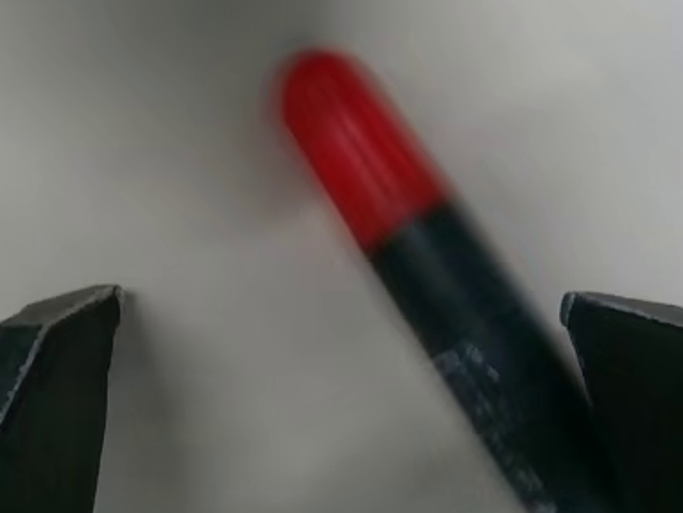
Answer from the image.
For my depth test, please say which of point x=547, y=121 and point x=413, y=379 is the farther object.
point x=547, y=121

How far is point x=348, y=483 from where the picture was taken, in inches?
4.1

How far apart are point x=547, y=121 and point x=298, y=182 in real space, point to point, in inches?
2.0

So how far away from us is point x=386, y=180 in this picture, in inches?
4.3

From the camera's point of view, is point x=423, y=474 more than 2in away?
Yes.

what depth is point x=298, y=182 at
In inches, please.
4.6

Can you measure point x=413, y=379 to point x=348, y=483, in inches?
0.8

Range to point x=354, y=304, in inches?
4.5

